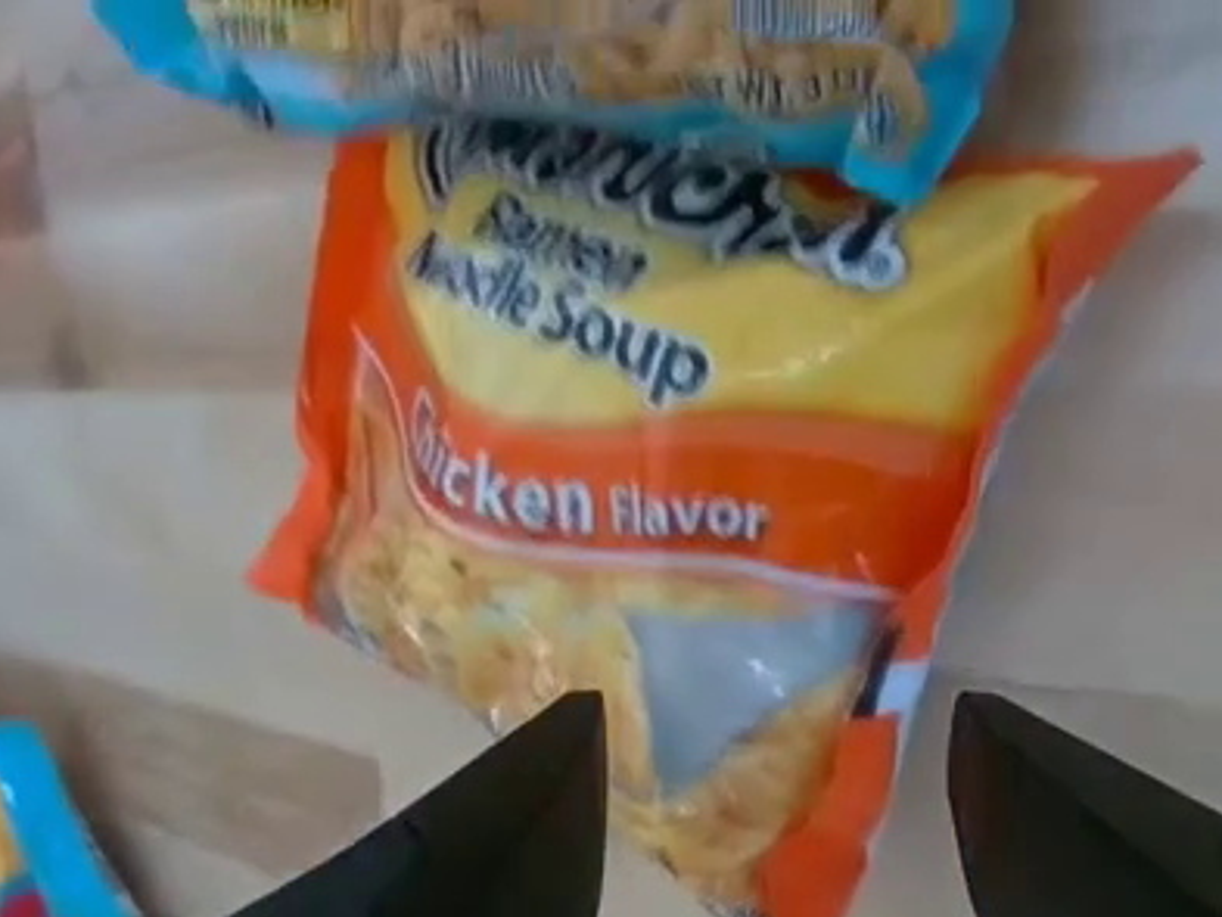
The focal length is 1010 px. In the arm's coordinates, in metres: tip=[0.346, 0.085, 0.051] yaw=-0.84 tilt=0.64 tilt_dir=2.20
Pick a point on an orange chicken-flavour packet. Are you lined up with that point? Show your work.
Orange chicken-flavour packet: pixel (679, 529)
Going straight down, the gripper lands at: (906, 657)
Error right in the picture: about -0.028 m
Error up in the picture: about 0.015 m
Picture right, in the arm's axes = (cos(yaw), sin(yaw)) = (cos(-0.84), sin(-0.84)) = (0.667, -0.745)
Picture up, in the arm's axes = (-sin(yaw), cos(yaw)) = (0.745, 0.667)
Move = error right * picture right + error up * picture up = -0.028 * (0.667, -0.745) + 0.015 * (0.745, 0.667) = (-0.008, 0.031) m
Goal = tip + move = (0.346, 0.085) + (-0.008, 0.031) = (0.338, 0.116) m
Length of the move = sqrt((-0.008)^2 + 0.031^2) = 0.032 m
Lined up (within 0.02 m)? 0.032 >= 0.02, so no
